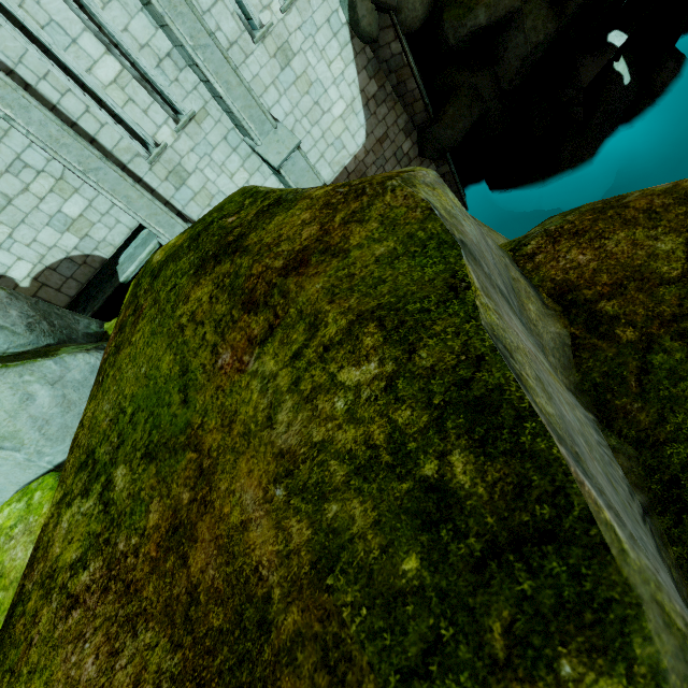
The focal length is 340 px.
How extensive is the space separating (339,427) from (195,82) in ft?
29.1

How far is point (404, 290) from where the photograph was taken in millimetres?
1248

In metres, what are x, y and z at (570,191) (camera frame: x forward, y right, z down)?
(12.27, 8.07, -5.42)

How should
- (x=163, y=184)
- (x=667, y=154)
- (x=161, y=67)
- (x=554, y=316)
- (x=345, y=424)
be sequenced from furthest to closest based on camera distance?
(x=667, y=154) > (x=163, y=184) > (x=161, y=67) > (x=554, y=316) > (x=345, y=424)

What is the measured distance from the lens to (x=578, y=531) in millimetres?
763

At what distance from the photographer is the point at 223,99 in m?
7.16

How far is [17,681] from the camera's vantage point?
1370 mm

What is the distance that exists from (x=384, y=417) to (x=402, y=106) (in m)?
11.7

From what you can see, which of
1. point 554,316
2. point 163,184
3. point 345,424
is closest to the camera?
point 345,424

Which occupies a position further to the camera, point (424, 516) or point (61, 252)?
point (61, 252)

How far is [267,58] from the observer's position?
7715 mm

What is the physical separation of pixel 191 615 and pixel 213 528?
253 millimetres

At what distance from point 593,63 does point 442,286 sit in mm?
13375

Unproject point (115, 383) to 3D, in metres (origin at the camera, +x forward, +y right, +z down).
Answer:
(2.05, -1.36, 0.23)

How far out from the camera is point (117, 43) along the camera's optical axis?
643 cm

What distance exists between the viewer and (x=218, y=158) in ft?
26.6

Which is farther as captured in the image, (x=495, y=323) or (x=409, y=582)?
(x=495, y=323)

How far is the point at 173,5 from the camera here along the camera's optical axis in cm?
602

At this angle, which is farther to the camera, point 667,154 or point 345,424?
point 667,154

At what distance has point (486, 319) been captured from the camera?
112 cm

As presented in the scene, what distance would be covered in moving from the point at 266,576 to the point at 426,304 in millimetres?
986

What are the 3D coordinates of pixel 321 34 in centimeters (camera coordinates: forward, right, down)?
(813, -52, -731)

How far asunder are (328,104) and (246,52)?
7.43 feet
